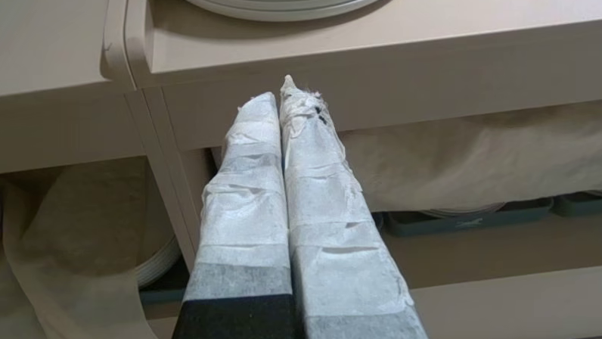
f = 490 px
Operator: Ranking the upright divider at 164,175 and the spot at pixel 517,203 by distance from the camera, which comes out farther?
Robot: the spot at pixel 517,203
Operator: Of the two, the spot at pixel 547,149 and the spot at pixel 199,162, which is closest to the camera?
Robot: the spot at pixel 199,162
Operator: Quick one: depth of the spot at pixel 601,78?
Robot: 42.7 centimetres
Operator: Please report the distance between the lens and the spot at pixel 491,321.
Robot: 93.0 centimetres
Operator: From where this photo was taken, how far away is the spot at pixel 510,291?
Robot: 82.6 centimetres
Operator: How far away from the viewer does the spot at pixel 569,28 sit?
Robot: 37.5 centimetres
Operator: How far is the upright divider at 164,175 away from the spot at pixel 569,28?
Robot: 34.9 centimetres
